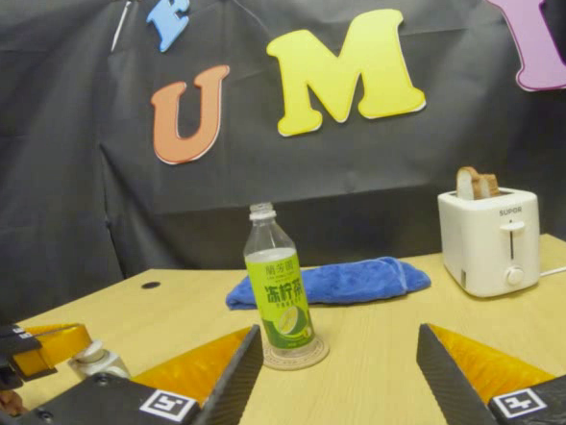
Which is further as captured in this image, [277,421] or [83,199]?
[83,199]

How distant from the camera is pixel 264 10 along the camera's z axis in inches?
28.69

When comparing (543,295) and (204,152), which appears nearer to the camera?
(543,295)

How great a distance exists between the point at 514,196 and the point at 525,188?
0.231m

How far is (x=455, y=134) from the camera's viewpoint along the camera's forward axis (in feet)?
1.731

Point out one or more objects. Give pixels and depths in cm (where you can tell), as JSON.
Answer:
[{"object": "white toaster", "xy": [488, 240], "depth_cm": 33.9}, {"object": "white teapot", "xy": [101, 362]}, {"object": "blue towel", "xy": [338, 281], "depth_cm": 53.8}, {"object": "round coaster", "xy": [297, 362], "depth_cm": 32.3}, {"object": "water bottle", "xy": [281, 303]}]

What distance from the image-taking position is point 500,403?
0.055 meters

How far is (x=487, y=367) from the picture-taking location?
8.2 centimetres

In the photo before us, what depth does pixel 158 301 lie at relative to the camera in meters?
0.637

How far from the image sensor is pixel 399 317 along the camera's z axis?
15.33 inches

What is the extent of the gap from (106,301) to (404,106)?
34.42 inches

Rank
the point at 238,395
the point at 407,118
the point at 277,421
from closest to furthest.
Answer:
the point at 238,395 < the point at 277,421 < the point at 407,118

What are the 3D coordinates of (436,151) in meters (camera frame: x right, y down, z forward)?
(0.304, -0.138, 0.552)

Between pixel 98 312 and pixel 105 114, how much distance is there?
36.83 inches

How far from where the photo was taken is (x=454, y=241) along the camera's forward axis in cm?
43.9

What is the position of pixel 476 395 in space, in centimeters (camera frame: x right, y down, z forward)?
(5.5, 6.7, 6.6)

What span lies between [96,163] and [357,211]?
3.386 ft

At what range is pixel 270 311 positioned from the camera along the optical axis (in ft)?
1.097
